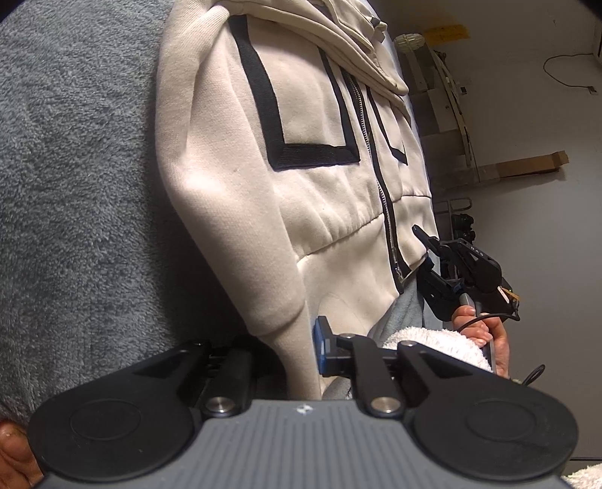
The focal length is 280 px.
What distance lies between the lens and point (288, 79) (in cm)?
17.0

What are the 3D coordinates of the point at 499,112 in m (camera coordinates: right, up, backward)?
(1.313, 0.981, -1.357)

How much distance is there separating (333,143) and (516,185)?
5.907ft

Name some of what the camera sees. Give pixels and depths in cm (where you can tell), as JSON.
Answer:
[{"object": "fuzzy grey blanket", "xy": [75, 188], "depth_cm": 8.1}, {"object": "pale floor", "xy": [546, 226]}, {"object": "thin cable", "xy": [544, 64]}, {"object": "fluffy white sleeve", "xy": [433, 342]}, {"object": "long brown cardboard box", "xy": [527, 166], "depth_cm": 127.5}]

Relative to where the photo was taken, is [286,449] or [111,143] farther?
[111,143]

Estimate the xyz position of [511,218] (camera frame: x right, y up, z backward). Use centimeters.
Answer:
(131.5, 25.7, -140.8)

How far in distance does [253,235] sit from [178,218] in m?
0.047

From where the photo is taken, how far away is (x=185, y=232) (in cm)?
12.6

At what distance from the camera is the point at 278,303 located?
0.339ft

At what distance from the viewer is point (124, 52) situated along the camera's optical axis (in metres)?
0.085

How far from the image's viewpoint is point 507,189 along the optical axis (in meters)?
1.405

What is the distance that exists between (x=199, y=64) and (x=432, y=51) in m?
1.793

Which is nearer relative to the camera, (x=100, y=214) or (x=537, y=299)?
(x=100, y=214)

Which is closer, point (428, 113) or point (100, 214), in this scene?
point (100, 214)

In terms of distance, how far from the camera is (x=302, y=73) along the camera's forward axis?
7.27 inches

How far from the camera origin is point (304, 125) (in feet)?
0.597

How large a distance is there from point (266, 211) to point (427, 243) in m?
0.337

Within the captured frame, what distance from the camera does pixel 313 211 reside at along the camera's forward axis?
0.579 ft
